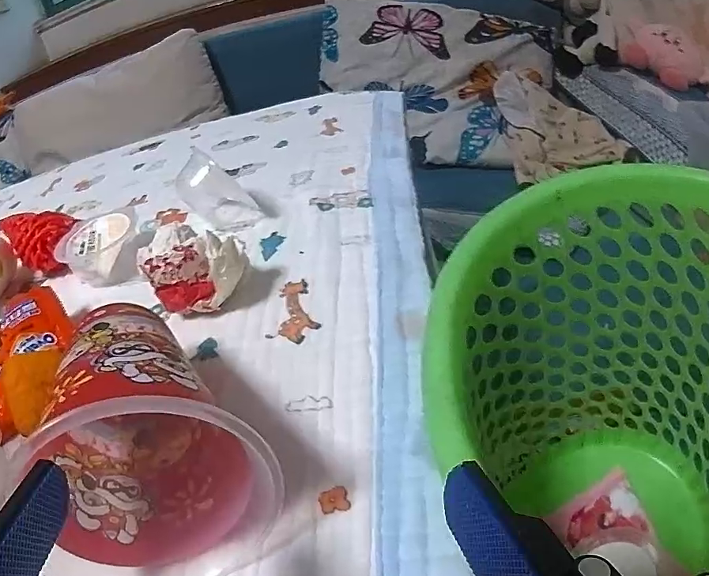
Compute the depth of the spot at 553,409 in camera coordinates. 34.9cm
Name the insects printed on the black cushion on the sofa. The cushion with insects on it is white rather than black, and the insects are butterflies.
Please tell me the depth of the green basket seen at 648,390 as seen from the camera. 33.6cm
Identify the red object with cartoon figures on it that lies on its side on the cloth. It is a red cup or tub with a cartoon print.
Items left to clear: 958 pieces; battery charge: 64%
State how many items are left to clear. 958 pieces
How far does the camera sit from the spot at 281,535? 16.4cm
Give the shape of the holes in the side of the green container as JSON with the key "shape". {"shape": "oval"}
